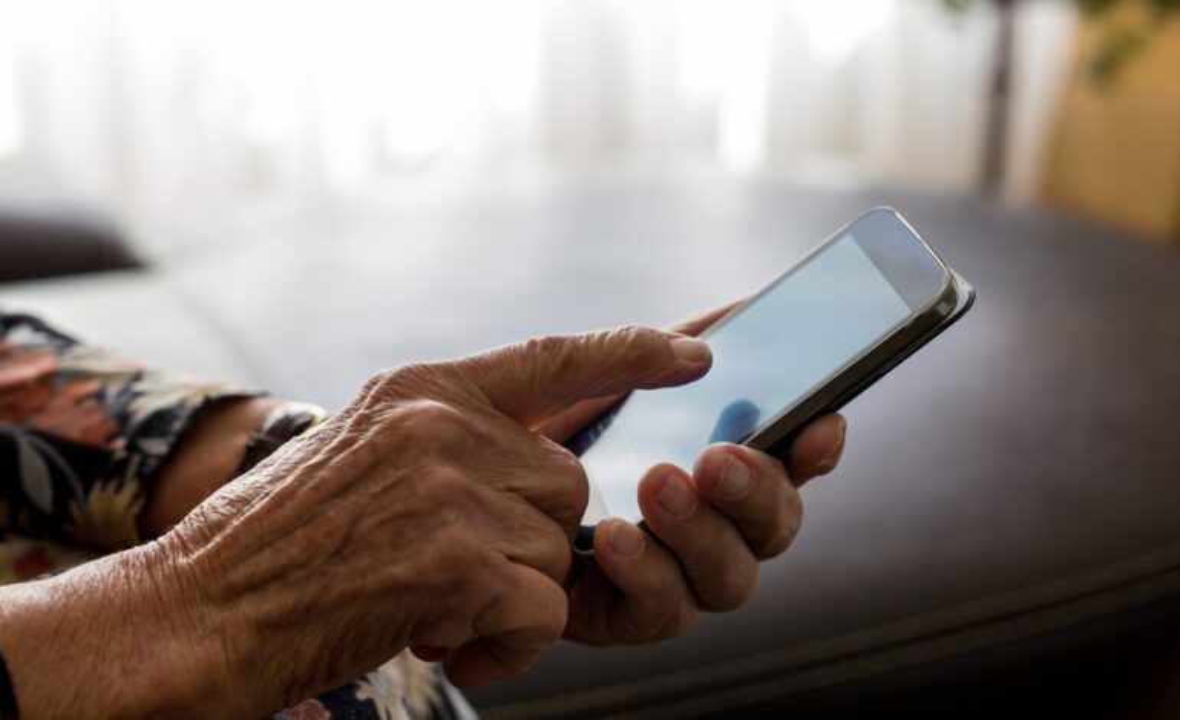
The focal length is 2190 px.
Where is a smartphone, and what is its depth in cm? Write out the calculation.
Position in the image: (780, 359)
Edges: (575, 543), (937, 255)
Size in the image = √((937 - 575)² + (543 - 255)²) = 463 px
Real size ≈ 12.3 cm
Depth = focal length × real size / size in the image = 2190 × 12.3 / 463 = 58.2 cm
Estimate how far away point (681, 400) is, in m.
0.599
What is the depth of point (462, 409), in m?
0.544
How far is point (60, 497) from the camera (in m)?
0.605
